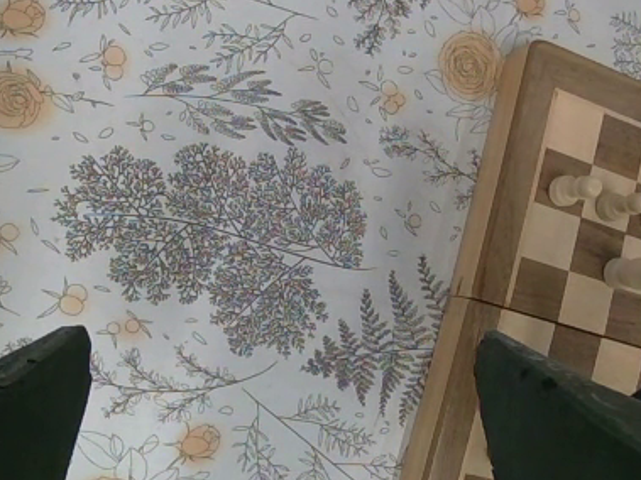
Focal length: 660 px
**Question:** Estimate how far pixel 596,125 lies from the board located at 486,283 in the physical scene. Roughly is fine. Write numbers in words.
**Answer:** eleven centimetres

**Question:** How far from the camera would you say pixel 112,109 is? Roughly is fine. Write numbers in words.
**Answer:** thirty-one centimetres

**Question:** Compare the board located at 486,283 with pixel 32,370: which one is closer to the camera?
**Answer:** pixel 32,370

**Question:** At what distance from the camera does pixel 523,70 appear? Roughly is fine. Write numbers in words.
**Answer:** thirty-six centimetres

